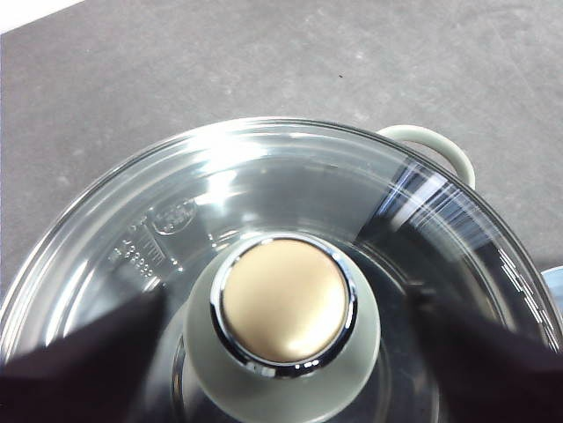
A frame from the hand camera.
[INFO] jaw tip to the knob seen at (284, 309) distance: 1.0 centimeters
